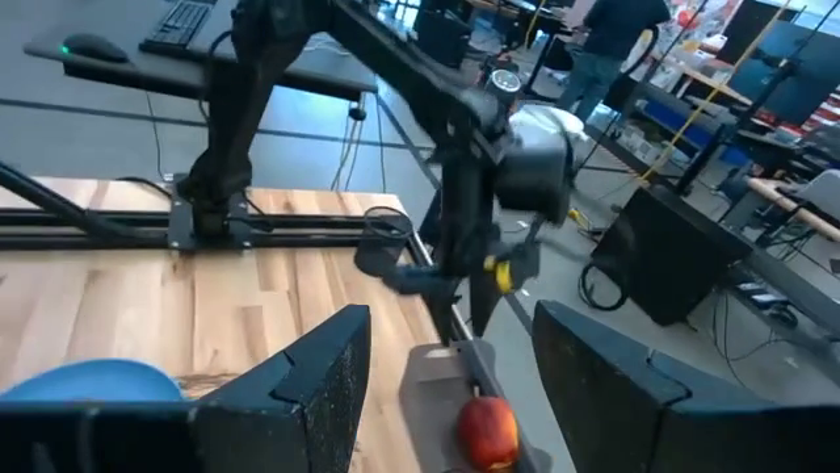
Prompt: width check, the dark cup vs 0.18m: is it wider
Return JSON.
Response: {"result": false}

